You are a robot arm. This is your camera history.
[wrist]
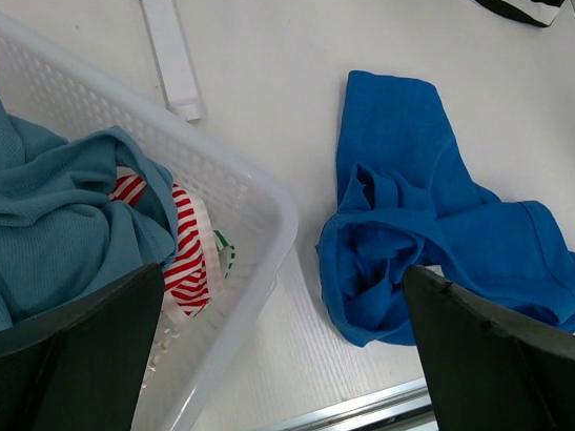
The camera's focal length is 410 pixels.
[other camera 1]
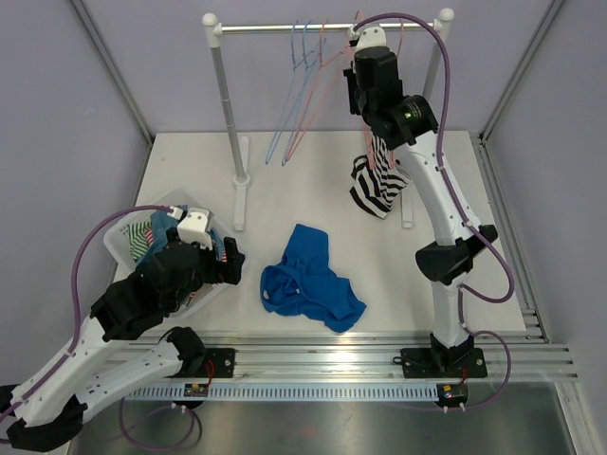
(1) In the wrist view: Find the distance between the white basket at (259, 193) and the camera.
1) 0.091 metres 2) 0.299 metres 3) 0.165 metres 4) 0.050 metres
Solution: 2
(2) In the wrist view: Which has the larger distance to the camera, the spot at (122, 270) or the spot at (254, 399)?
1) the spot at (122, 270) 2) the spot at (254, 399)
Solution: 2
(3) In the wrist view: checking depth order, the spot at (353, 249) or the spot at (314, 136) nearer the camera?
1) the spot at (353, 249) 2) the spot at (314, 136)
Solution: 1
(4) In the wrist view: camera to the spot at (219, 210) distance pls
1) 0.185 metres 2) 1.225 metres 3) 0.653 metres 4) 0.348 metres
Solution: 4
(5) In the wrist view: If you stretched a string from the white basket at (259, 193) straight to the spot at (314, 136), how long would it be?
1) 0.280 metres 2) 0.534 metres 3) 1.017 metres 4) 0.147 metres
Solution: 4
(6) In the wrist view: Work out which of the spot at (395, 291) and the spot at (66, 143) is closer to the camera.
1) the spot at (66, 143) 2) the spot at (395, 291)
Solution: 1
